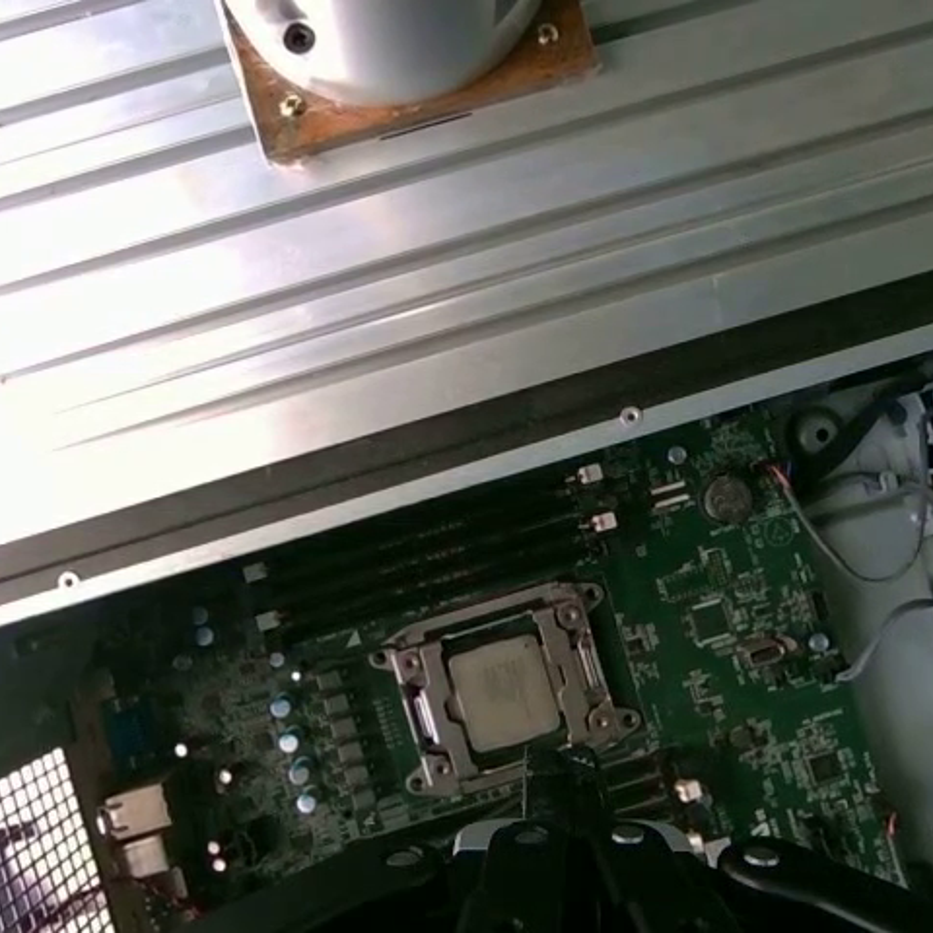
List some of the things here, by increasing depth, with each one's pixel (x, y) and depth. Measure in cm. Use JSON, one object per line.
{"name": "silver metal cylinder mount", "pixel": [345, 51], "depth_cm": 31.8}
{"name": "silver metal bracket", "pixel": [418, 656], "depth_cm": 32.1}
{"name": "green computer motherboard", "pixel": [292, 704], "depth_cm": 32.2}
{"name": "black cable", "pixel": [809, 471], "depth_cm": 34.5}

